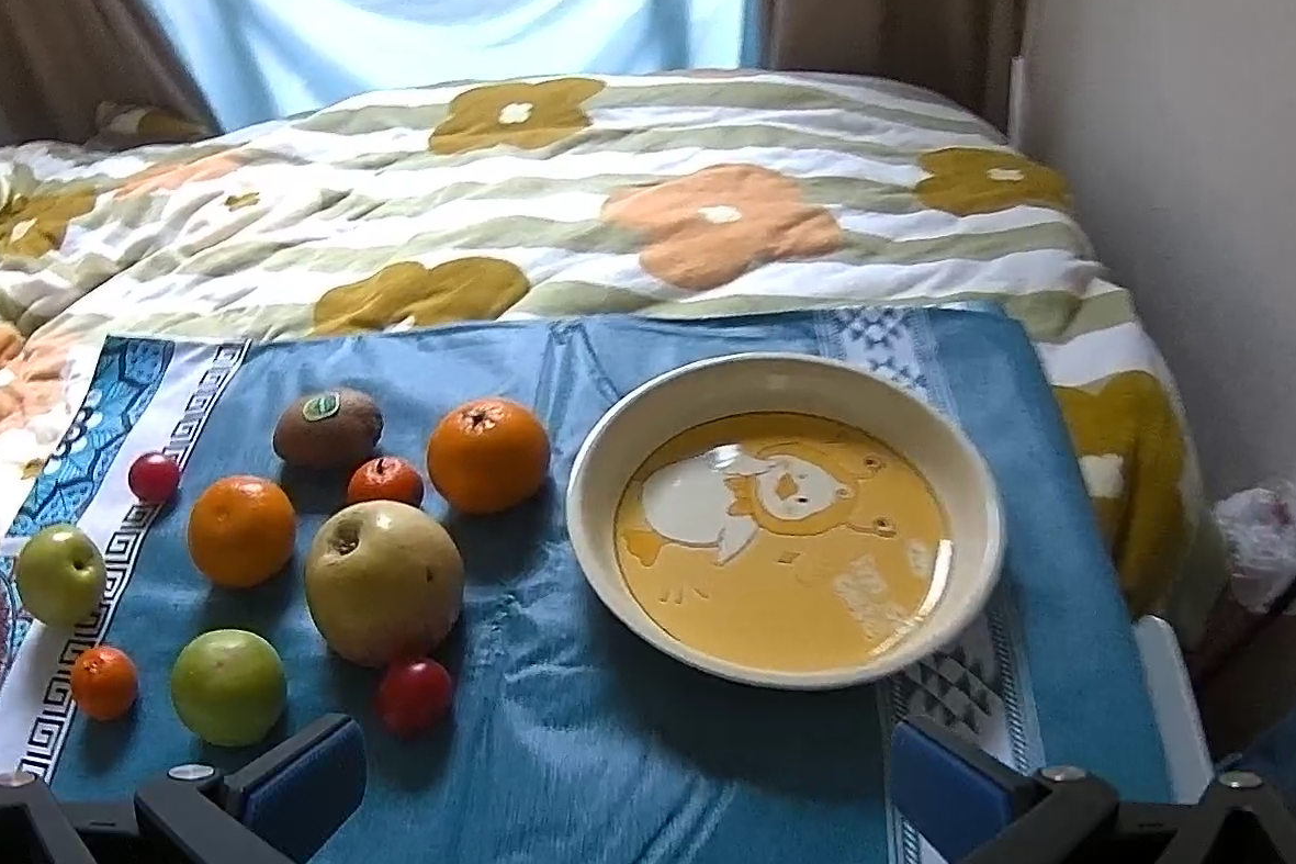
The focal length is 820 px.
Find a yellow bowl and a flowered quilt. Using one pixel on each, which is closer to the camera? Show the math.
Yellow bowl: pixel (692, 396), depth ~ 43.6 cm
Flowered quilt: pixel (674, 193), depth ~ 99.8 cm
Depths: 43.6 < 99.8
Answer: yellow bowl
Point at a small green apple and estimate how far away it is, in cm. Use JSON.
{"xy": [228, 684], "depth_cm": 31.9}
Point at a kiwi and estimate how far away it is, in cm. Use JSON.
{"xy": [333, 426], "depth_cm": 43.0}
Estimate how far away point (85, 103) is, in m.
1.427
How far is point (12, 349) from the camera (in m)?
0.950
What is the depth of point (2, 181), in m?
1.039
